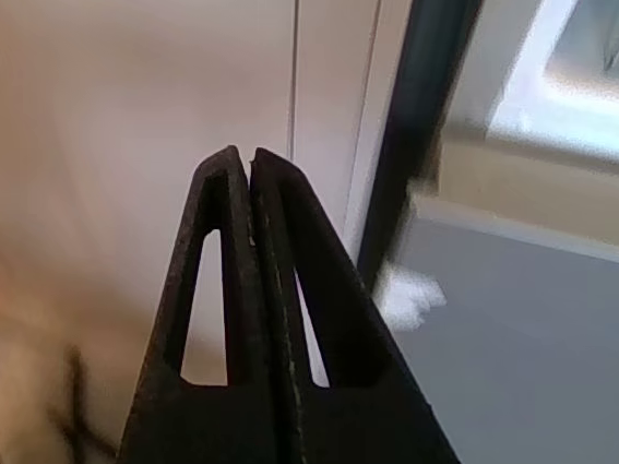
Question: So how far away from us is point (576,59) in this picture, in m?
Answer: 0.421

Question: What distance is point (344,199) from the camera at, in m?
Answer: 0.632

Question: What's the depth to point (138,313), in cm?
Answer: 108.7

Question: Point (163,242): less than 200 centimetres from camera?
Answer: Yes

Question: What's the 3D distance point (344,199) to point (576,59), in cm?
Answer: 25.4

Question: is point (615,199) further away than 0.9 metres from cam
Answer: No

